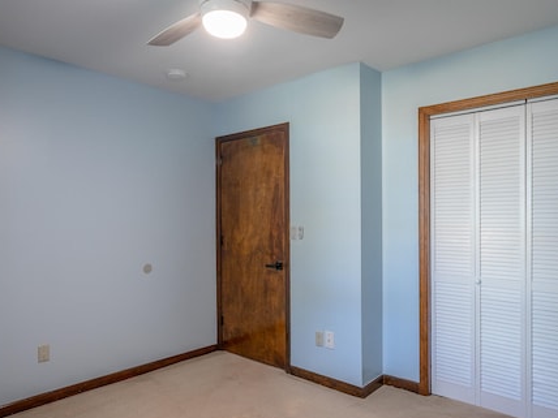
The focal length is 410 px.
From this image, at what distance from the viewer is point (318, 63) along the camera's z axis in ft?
9.72

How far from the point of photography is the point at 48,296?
9.30 feet

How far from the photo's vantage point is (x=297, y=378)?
3236 millimetres

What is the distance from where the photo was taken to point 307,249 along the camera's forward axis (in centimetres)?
325

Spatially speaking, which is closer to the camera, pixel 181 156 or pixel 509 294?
pixel 509 294

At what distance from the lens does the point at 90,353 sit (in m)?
3.04

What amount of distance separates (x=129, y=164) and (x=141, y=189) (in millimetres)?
226

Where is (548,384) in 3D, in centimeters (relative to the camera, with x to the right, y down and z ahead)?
(163, 106, 247)

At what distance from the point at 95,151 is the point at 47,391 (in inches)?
69.3

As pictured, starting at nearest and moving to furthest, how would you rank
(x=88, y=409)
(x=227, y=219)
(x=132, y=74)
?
(x=88, y=409) → (x=132, y=74) → (x=227, y=219)

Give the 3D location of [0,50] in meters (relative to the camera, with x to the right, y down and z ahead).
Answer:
(-1.81, -1.03, 2.64)

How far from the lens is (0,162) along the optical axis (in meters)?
2.64

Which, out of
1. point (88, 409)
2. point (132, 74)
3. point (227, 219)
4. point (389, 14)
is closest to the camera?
point (389, 14)

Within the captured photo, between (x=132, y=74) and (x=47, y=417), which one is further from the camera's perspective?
(x=132, y=74)

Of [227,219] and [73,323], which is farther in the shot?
[227,219]

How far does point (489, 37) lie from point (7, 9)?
2.79 m

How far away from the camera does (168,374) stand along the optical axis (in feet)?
10.9

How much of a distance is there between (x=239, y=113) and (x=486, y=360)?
280cm

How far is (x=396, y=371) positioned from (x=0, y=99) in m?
3.35

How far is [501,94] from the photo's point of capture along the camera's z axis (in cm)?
262

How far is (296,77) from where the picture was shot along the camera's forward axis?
10.7 ft

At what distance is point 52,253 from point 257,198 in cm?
166

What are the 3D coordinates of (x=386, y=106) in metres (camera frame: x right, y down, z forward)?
(0.83, -0.79, 3.16)
